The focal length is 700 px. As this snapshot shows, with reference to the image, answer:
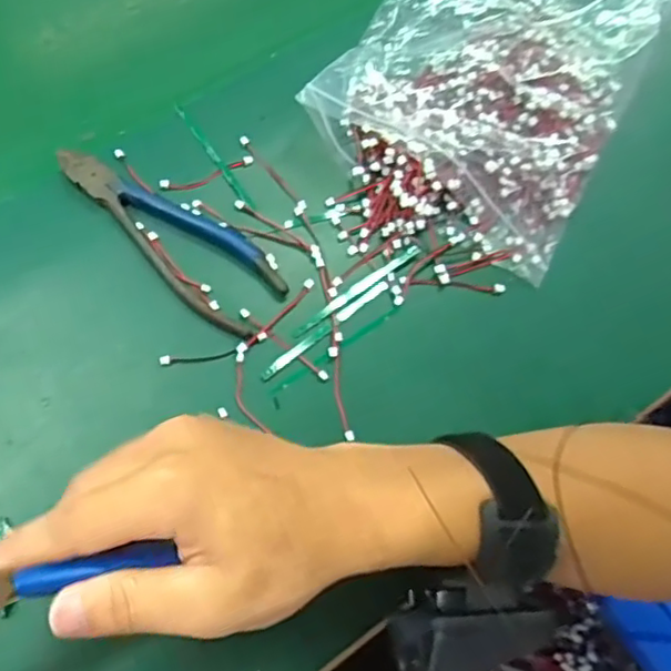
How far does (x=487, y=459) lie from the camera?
0.312 metres

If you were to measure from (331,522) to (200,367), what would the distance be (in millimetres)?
131

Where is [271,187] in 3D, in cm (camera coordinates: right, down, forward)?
(-3.8, -8.6, 40.1)

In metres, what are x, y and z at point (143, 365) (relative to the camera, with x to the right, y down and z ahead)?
(-0.099, 0.015, 0.352)

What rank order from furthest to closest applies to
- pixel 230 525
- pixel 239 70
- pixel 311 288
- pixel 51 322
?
pixel 239 70, pixel 311 288, pixel 51 322, pixel 230 525

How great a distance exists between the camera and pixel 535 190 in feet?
1.387

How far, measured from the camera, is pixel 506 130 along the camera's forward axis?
1.368 ft

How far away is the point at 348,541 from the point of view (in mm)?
261

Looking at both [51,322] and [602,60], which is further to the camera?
[602,60]

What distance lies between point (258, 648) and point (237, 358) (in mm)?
140

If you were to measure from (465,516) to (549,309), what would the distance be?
409 mm

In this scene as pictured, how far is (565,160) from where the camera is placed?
1.368 feet

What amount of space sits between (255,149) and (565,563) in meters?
0.278

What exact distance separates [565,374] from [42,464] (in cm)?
47.7

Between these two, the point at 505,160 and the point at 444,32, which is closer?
the point at 505,160

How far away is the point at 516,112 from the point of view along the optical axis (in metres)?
0.427

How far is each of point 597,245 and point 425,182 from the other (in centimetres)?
26.0

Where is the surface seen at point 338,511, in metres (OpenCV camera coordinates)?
(0.000, 0.064, 0.261)

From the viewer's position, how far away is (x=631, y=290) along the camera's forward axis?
0.580 metres

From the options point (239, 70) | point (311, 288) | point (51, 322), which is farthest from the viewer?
point (239, 70)

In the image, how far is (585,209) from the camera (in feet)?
1.956

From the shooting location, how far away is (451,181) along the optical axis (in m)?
0.402

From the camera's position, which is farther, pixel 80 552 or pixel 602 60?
pixel 602 60
